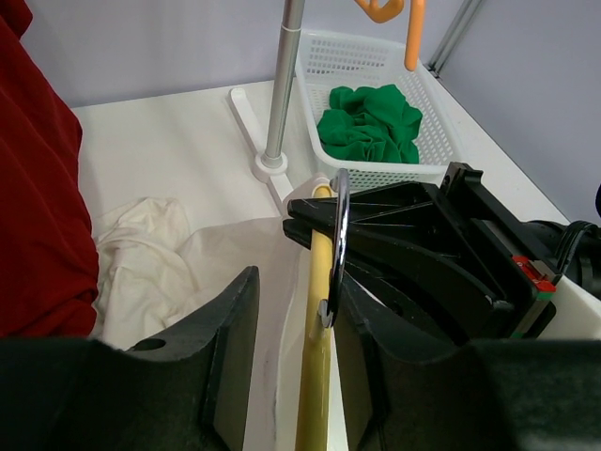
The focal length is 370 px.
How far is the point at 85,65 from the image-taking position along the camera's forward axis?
562mm

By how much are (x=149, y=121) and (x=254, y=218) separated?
10.21 inches

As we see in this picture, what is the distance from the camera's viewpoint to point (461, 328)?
0.15m

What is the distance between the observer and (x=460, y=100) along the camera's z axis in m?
0.95

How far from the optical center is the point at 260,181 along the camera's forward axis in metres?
0.61

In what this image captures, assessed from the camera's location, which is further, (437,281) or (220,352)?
(437,281)

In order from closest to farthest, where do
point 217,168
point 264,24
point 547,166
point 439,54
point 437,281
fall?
point 437,281
point 217,168
point 264,24
point 547,166
point 439,54

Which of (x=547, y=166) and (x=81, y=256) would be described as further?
(x=547, y=166)

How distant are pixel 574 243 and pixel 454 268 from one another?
0.217 feet

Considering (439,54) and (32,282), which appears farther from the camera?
(439,54)

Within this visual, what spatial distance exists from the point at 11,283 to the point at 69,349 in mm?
396

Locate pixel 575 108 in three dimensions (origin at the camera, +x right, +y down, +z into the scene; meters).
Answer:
(0.551, -0.243, 0.729)

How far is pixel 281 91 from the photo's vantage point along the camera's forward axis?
0.48m

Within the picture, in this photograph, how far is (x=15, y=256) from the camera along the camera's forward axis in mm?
342

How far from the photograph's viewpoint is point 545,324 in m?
0.14

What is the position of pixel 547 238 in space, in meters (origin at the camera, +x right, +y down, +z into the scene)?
(0.121, 0.004, 0.178)

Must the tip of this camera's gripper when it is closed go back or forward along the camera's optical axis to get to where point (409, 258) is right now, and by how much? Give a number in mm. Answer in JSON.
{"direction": "forward", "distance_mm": 21}

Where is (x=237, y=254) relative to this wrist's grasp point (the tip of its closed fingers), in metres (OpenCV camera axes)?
(-0.091, 0.017, 0.377)

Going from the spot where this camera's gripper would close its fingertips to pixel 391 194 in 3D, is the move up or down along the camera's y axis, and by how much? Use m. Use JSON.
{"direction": "up", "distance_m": 0.040}

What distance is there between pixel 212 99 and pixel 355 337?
0.68m

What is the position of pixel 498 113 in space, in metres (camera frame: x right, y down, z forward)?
(0.470, -0.277, 0.869)

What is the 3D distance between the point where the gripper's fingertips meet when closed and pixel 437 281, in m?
0.06

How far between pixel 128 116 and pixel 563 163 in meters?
0.87

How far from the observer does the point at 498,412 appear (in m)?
0.03

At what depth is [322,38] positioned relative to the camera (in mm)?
710

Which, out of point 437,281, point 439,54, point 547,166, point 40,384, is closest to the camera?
point 40,384

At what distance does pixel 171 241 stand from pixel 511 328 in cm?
45.2
